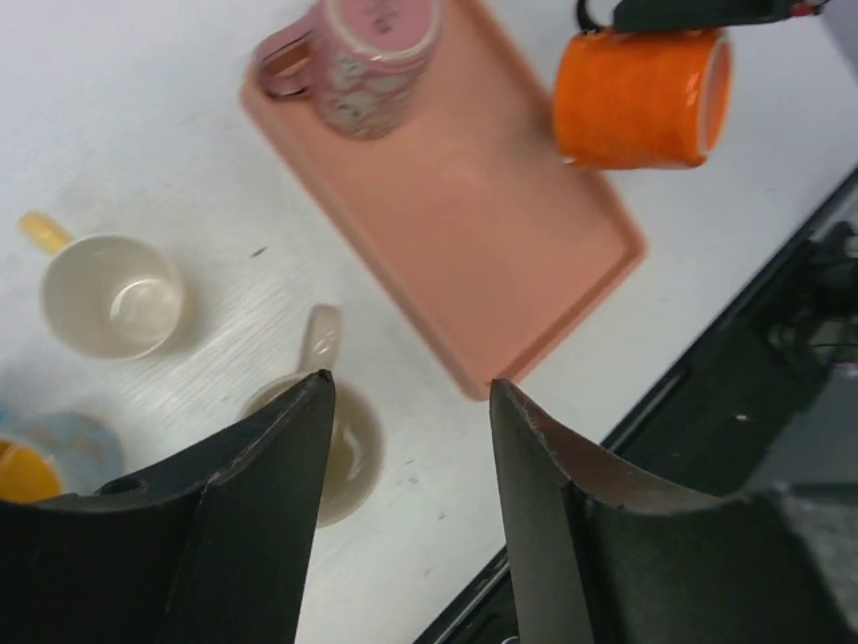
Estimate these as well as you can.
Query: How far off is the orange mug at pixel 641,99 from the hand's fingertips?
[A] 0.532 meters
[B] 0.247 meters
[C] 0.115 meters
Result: [B]
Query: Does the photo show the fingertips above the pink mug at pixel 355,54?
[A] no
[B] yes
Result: [A]
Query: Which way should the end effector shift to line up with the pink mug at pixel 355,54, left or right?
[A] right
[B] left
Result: [B]
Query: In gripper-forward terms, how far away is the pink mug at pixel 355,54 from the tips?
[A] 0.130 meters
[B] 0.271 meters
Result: [B]
